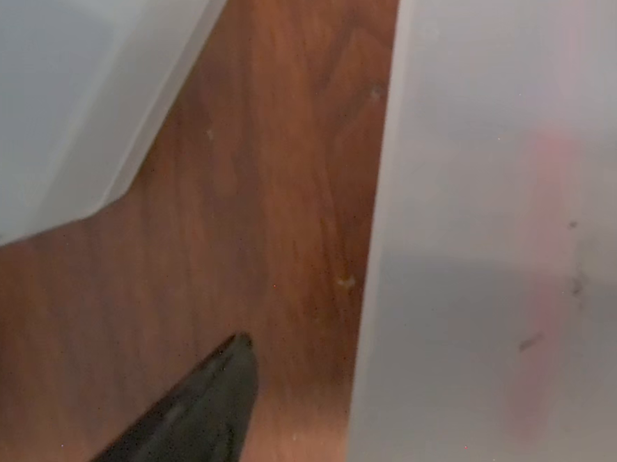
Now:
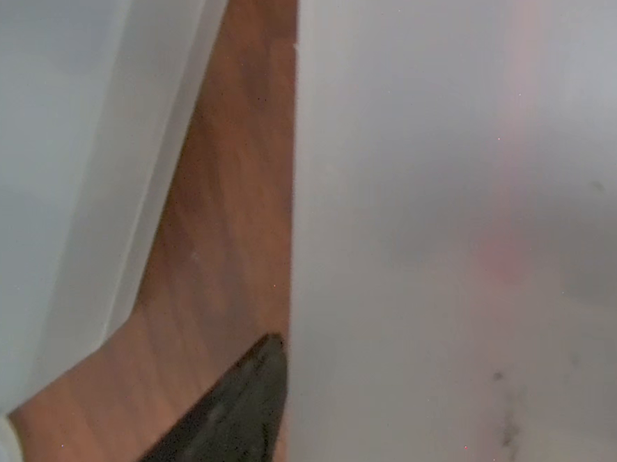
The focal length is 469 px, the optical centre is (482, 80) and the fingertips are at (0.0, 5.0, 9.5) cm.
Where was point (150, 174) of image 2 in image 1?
[192, 27]
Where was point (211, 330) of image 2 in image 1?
[215, 214]
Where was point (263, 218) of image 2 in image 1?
[290, 99]
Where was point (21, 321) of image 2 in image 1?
[39, 143]
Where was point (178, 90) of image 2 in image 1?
out of view
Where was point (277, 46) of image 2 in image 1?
out of view
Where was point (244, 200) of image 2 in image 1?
[273, 79]
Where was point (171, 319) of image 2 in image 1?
[172, 199]
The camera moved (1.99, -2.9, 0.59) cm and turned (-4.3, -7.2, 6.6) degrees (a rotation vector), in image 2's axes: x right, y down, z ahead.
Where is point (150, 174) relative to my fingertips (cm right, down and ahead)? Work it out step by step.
Same point in image 1: (192, 27)
Lens distortion: small
Without the rotation = (192, 27) rotated by (4.3, 7.2, -6.6) degrees = (260, 24)
Parallax in y = 24 - 174 = -150 px
Pixels from centre = 24 - 80 = -56 px
Depth = (focal length * move down - pixels from centre * move ahead) / parallax = (469 * (-2.9) - (-56) * 0.59) / (-150) = (-1360.1 - (-33.04)) / (-150) = -1327.06 / (-150) = 8.8 cm
Right of the camera ≈ -6.3 cm
Down from the camera ≈ 1.6 cm
From the fingertips = (right, down, depth) - fingertips = (-6.3, 1.6, 8.8) - (0.0, 5.0, 9.5) = (-6.3, -3.4, -0.7) cm
Between the fingers? no
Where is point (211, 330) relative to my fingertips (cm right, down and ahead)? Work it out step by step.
Same point in image 1: (215, 214)
Lens distortion: small
Without the rotation = (215, 214) rotated by (4.3, 7.2, -6.6) degrees = (306, 194)
Parallax in y = 194 - 330 = -136 px
Pixels from centre = 194 - 80 = 114 px
Depth = (focal length * move down - pixels from centre * move ahead) / parallax = (469 * (-2.9) - 114 * 0.59) / (-136) = (-1360.1 - 67.26) / (-136) = -1427.36 / (-136) = 10.5 cm
Right of the camera ≈ -6.1 cm
Down from the camera ≈ 5.2 cm
From the fingertips = (right, down, depth) - fingertips = (-6.1, 5.2, 10.5) - (0.0, 5.0, 9.5) = (-6.1, 0.2, 1.0) cm
Between the fingers? no
